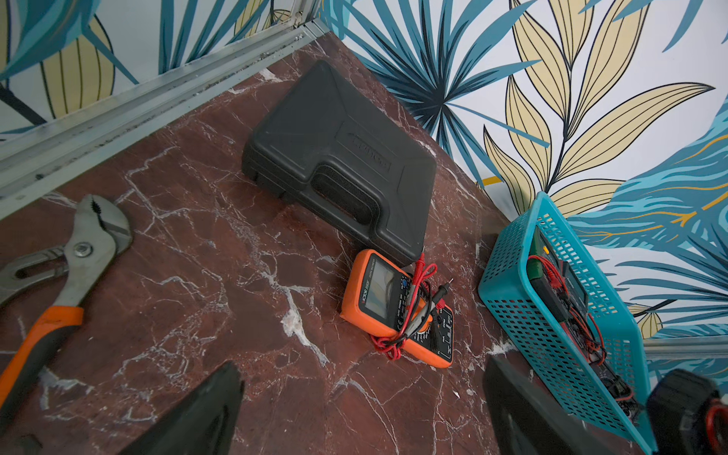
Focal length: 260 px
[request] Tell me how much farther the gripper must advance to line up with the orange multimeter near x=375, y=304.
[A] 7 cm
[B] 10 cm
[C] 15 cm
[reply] C
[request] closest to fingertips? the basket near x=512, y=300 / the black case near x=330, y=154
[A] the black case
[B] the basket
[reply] A
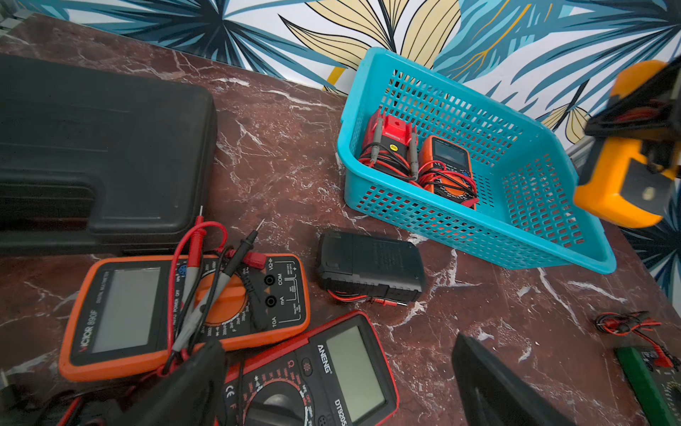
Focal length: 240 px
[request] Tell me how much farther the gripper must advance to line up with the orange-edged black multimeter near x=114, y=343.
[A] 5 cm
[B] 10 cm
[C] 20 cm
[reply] A
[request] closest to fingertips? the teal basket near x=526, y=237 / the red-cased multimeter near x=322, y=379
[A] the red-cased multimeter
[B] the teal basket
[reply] A
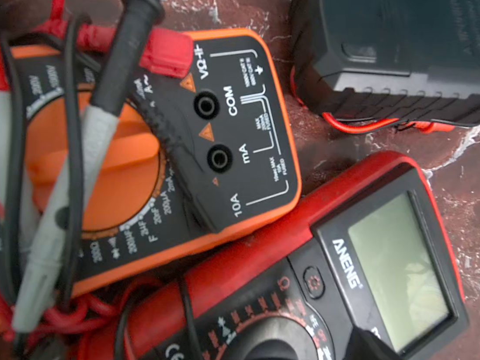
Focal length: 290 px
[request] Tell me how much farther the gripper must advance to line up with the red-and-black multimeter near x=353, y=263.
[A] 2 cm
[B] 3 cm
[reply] B
